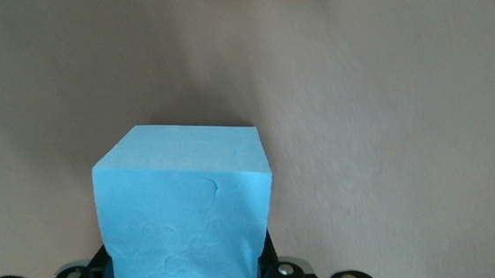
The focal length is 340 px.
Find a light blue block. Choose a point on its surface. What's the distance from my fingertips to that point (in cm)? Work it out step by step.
Where the fingertips would meet: pixel (190, 238), depth ≈ 16.4 cm
Light blue block: pixel (182, 191), depth ≈ 11.5 cm
Ahead = object depth − fingertip depth = 11.5 − 16.4 = -4.9 cm
Right of the fingertips ≈ 0.0 cm
Down from the fingertips ≈ -3.4 cm
Total distance = √(ahead² + right² + down²) = √((-4.9)² + 0.0² + (-3.4)²) = 6.0 cm
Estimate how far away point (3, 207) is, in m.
0.194
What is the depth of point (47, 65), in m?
0.178
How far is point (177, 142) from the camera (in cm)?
14.6
